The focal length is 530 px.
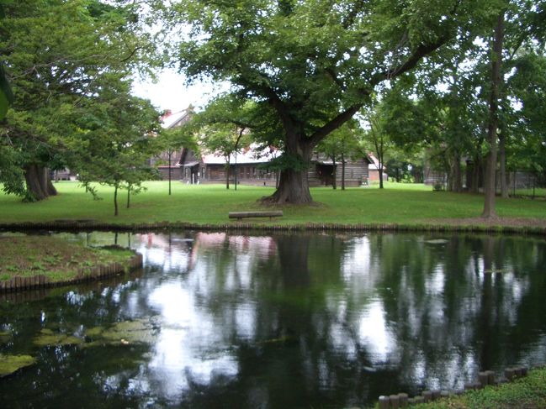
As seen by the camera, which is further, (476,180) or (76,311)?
(476,180)

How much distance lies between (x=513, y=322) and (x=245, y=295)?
530 cm

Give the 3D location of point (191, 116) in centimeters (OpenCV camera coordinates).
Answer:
(-549, -595, 3566)

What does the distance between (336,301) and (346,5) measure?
679 inches

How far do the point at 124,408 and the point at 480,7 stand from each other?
19141 millimetres

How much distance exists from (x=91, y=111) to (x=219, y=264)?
5.64m

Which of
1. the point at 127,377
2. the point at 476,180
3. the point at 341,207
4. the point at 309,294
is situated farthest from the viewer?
the point at 476,180

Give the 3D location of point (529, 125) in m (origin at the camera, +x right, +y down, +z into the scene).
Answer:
(14.92, -4.60, 30.78)

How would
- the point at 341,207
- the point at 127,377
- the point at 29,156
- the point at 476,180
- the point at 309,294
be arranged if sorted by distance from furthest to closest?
1. the point at 476,180
2. the point at 341,207
3. the point at 29,156
4. the point at 309,294
5. the point at 127,377

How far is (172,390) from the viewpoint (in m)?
6.52

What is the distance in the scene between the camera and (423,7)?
18136 millimetres

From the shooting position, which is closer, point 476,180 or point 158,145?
point 158,145

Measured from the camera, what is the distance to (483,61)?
23633 mm

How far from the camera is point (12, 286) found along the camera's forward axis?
1147 centimetres

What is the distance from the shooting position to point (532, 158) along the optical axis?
35.1 m

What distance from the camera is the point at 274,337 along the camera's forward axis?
859cm

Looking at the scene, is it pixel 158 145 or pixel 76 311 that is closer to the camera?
pixel 76 311

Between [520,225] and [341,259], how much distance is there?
10637mm

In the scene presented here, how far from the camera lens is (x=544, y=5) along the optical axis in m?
13.7

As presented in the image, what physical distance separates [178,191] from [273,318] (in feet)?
113

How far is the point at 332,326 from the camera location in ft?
30.3

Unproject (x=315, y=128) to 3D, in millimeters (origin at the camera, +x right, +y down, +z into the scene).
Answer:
(2477, -4371, 30576)

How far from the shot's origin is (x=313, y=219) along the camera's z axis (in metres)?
24.5
